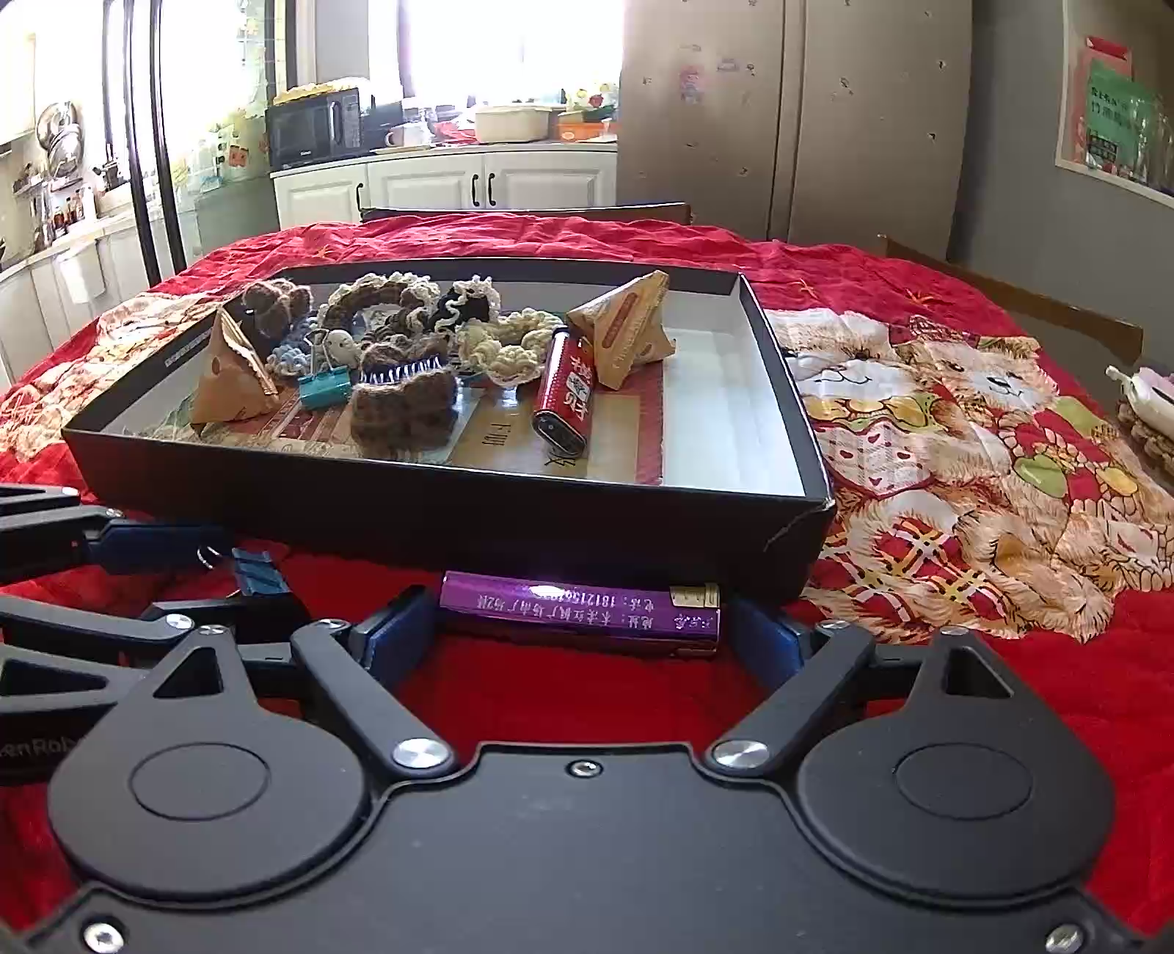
the purple lighter longest dimension:
7.6 cm
